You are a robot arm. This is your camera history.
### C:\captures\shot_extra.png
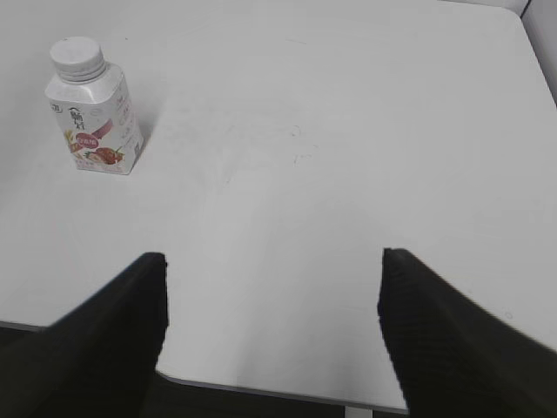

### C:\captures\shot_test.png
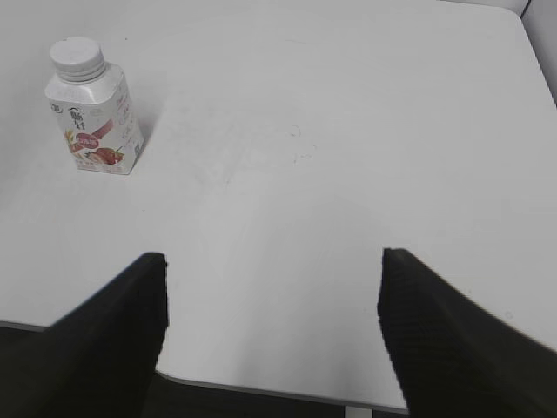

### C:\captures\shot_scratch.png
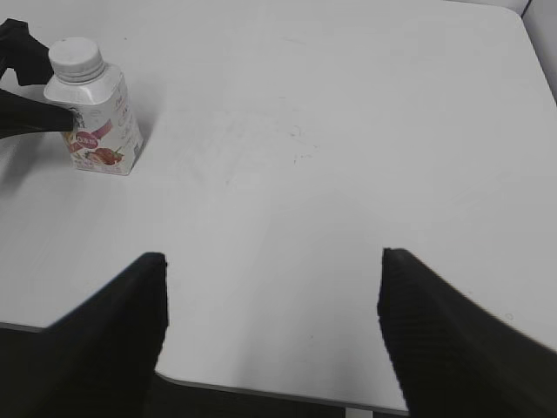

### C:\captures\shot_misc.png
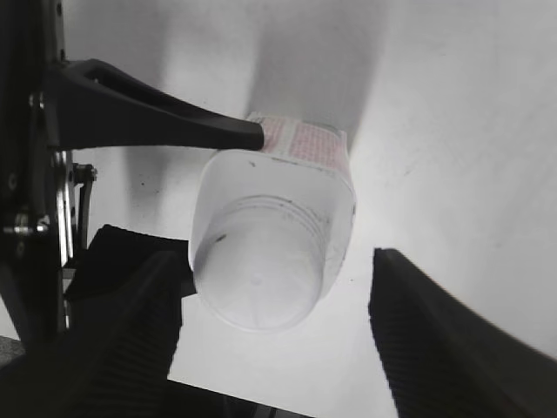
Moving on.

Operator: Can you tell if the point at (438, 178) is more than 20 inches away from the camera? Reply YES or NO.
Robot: NO
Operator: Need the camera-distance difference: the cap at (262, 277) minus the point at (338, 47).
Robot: -3.5 inches
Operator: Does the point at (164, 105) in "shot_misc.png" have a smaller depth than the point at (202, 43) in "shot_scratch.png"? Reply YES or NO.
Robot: YES
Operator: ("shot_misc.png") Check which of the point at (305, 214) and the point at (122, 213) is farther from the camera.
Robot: The point at (122, 213)
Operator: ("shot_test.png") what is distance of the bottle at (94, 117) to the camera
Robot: 14.7 inches
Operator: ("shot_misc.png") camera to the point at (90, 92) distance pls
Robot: 5.2 inches
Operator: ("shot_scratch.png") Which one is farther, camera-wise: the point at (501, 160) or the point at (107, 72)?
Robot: The point at (501, 160)
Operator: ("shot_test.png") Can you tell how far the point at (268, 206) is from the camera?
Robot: 16.6 inches
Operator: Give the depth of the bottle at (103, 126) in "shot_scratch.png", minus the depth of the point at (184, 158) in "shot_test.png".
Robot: -2.7 inches
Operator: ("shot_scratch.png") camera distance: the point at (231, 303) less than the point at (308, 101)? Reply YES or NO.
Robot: YES
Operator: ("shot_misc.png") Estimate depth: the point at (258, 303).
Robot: 5.1 inches
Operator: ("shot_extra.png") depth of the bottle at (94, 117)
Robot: 14.7 inches
